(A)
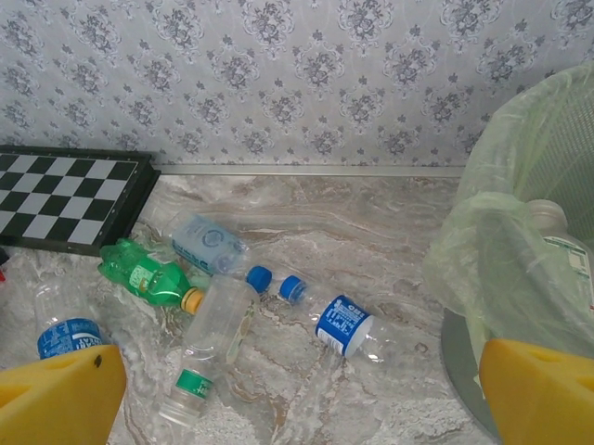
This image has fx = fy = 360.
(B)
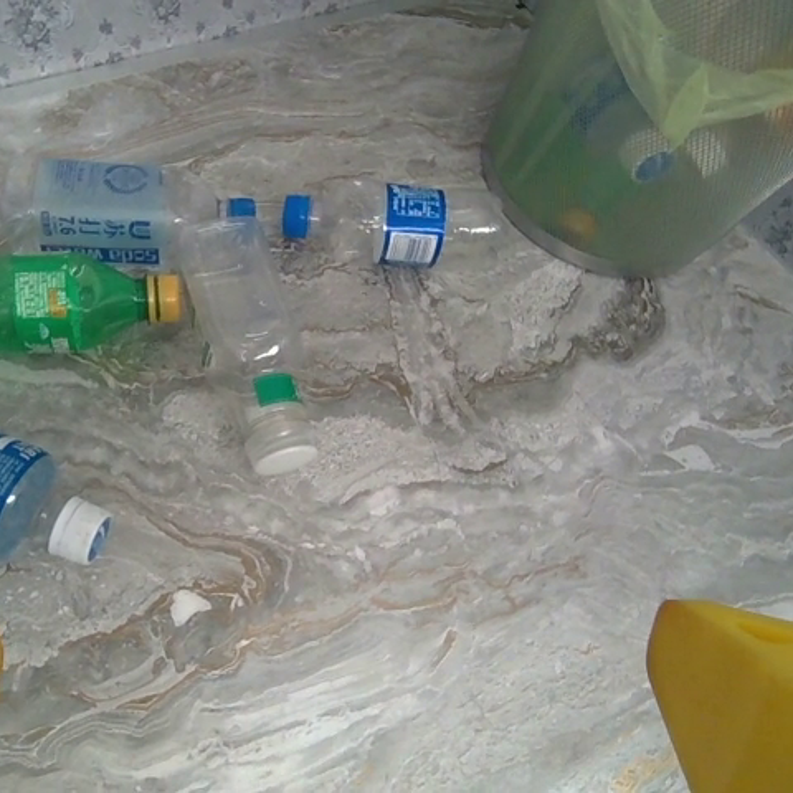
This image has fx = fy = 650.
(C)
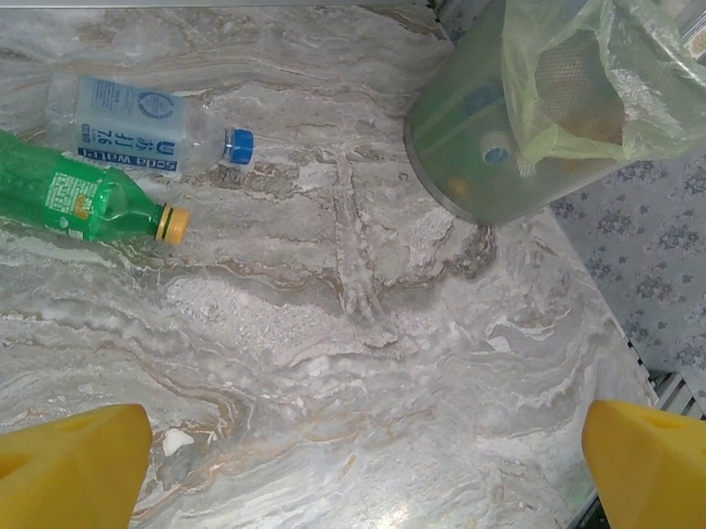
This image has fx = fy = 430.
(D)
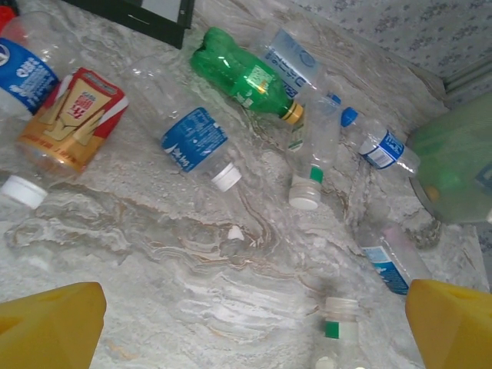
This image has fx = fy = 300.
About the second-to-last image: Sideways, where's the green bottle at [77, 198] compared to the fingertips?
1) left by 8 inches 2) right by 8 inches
1) left by 8 inches
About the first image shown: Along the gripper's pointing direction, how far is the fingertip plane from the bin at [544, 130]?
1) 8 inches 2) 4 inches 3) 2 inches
1) 8 inches
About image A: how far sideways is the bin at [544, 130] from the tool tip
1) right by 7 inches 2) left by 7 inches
1) right by 7 inches
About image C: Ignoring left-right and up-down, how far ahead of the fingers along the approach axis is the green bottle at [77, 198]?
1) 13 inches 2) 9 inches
2) 9 inches
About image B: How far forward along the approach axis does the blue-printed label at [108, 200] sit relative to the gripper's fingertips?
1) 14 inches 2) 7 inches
1) 14 inches
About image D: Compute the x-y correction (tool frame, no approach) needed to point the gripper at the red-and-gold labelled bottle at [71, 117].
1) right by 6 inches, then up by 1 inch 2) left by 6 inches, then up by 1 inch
2) left by 6 inches, then up by 1 inch
